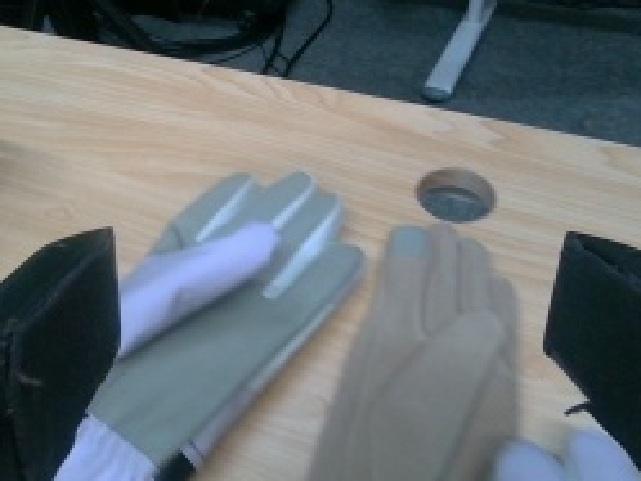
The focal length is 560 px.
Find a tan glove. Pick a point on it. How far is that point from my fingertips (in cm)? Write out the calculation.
Where the fingertips would meet: at (321, 268), depth ≈ 11.2 cm
Tan glove: at (433, 366), depth ≈ 26.2 cm
Forward = object depth - fingertip depth = 26.2 - 11.2 = 15.0 cm
Right of the fingertips ≈ 6.4 cm
Down from the fingertips ≈ 5.5 cm
Straight-line distance = √(forward² + right² + down²) = √(15.0² + 6.4² + 5.5²) = 17.2 cm
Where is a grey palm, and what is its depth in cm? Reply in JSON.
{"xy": [248, 302], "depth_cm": 29.2}
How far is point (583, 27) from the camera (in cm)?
153.3
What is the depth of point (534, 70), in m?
1.421
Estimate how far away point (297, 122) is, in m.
0.423
